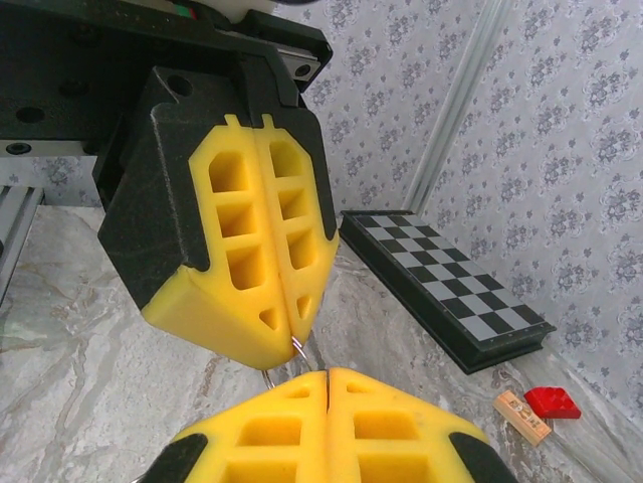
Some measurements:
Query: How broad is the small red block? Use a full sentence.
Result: To grasp the small red block, the gripper must open about 1.4 inches.
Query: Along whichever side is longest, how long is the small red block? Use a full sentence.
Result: The physical length of the small red block comes to roughly 2.3 inches.
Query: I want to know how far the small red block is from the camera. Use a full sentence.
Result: The small red block appears at a camera distance of 18.7 inches.
